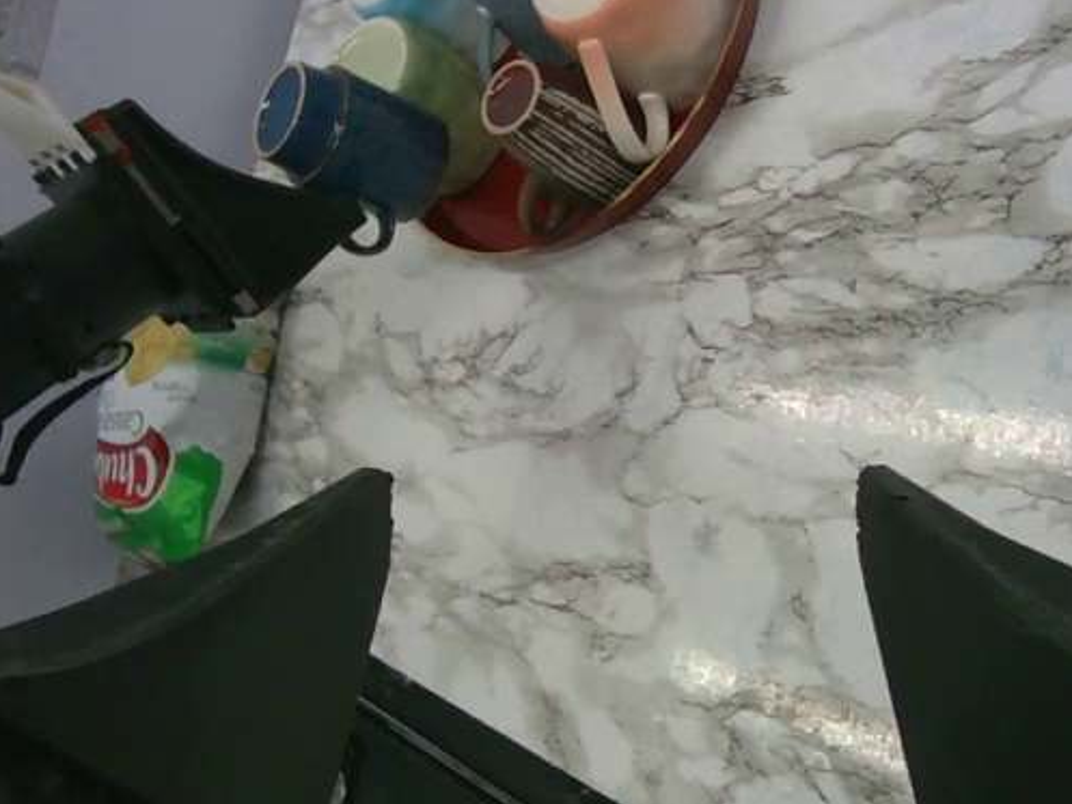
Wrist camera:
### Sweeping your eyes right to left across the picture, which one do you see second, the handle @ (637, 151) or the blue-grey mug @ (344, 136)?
the blue-grey mug

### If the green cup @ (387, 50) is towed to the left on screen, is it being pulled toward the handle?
no

